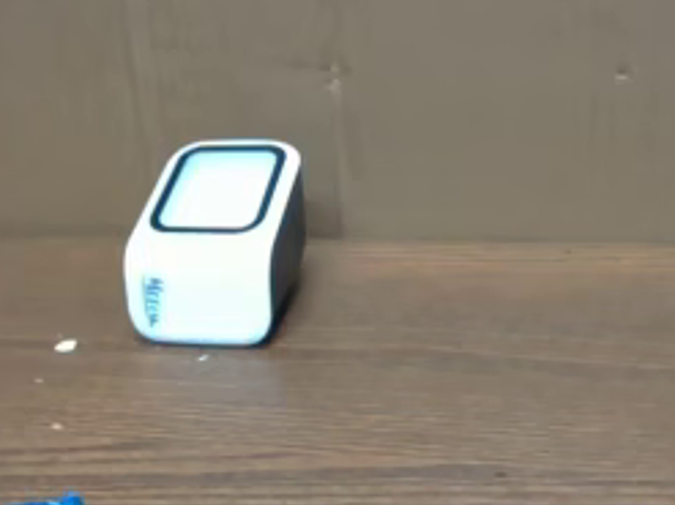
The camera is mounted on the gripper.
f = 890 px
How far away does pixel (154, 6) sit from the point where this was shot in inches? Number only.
25.2
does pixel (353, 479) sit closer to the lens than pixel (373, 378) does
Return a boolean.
True
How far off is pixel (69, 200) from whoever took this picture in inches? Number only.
28.3
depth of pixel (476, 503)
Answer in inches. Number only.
15.1
